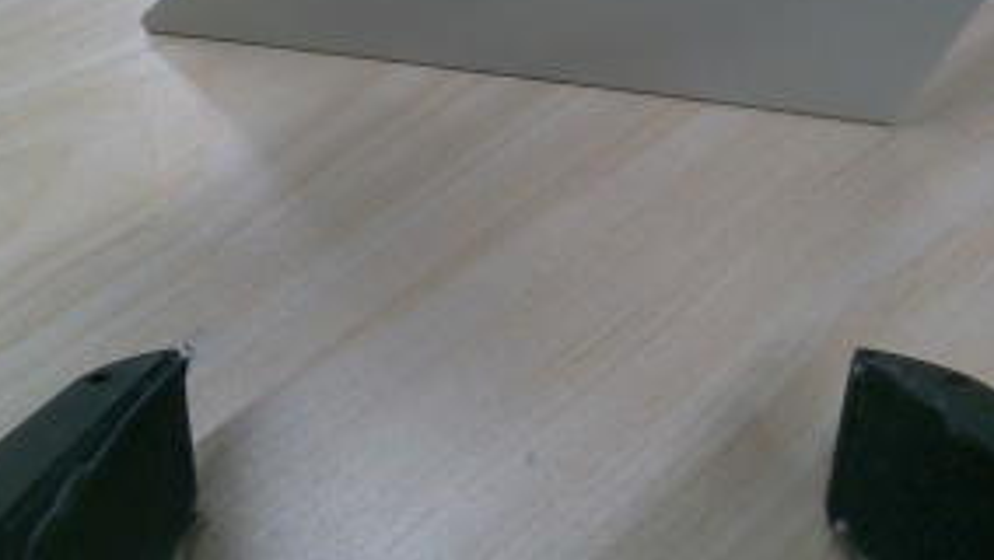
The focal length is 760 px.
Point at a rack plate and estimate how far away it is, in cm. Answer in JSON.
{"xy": [603, 1], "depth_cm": 12.6}
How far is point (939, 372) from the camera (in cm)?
8.0
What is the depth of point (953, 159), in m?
0.13
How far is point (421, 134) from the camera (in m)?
0.14
